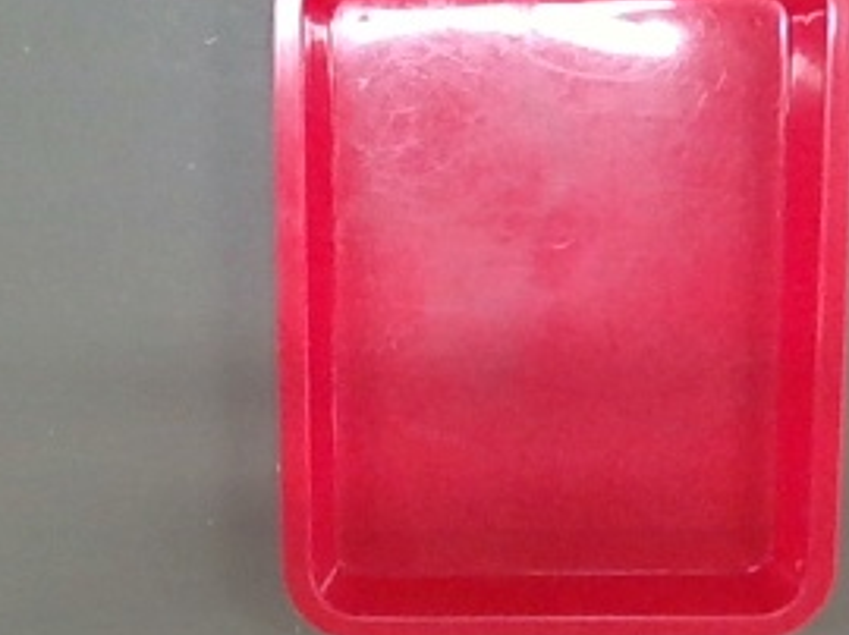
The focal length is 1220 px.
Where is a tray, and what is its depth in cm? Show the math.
Location: (567, 146)
Opposite edges: (281, 287), (844, 287)
Apparent span = 844 − 281 = 563 px
True span ≈ 26.1 cm
Depth = focal length × true span / apparent span = 1220 × 26.1 / 563 = 56.6 cm
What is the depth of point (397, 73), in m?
0.578
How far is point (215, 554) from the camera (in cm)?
60.7
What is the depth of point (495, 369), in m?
0.594
